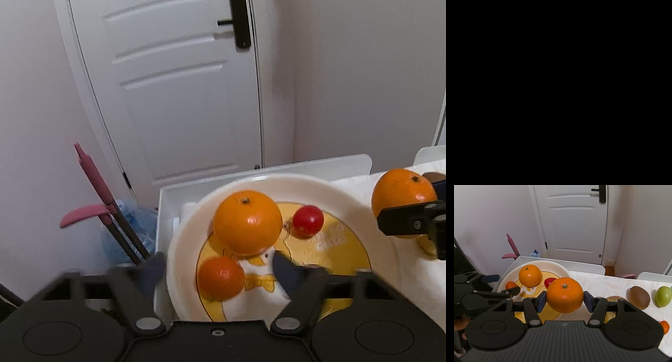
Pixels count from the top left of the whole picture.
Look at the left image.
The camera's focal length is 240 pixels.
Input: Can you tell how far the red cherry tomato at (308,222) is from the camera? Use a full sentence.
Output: From the viewpoint of this photo, the red cherry tomato at (308,222) is 20.6 cm away.
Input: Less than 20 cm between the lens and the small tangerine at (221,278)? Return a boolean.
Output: true
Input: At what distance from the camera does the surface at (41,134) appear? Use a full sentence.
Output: The surface at (41,134) sits 60.0 cm from the camera.
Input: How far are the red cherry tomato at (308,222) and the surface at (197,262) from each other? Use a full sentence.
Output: The distance from the red cherry tomato at (308,222) to the surface at (197,262) is 10.8 cm.
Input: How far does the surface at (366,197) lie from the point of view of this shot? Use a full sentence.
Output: The distance from the camera to the surface at (366,197) is 25.6 cm.
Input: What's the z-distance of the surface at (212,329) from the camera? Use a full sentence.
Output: From the viewpoint of this photo, the surface at (212,329) is 5.7 cm away.
